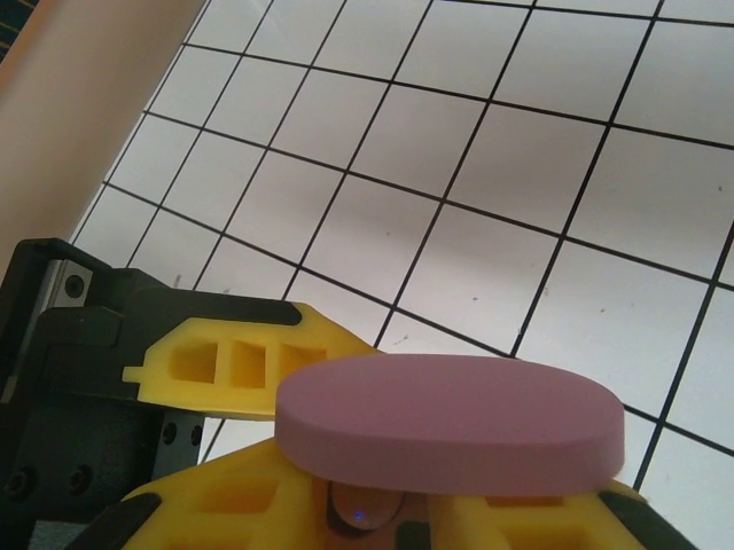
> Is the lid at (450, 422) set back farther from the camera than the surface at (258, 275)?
No
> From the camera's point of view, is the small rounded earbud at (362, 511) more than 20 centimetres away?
No
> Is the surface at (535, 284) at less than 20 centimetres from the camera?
No
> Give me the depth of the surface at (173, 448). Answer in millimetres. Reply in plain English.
The camera sees the surface at (173, 448) at a depth of 151 millimetres.
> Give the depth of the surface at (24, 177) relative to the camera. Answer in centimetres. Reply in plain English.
The surface at (24, 177) is at a depth of 53.2 centimetres.
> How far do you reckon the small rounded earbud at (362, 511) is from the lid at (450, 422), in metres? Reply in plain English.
The direct distance between the small rounded earbud at (362, 511) and the lid at (450, 422) works out to 0.022 metres.
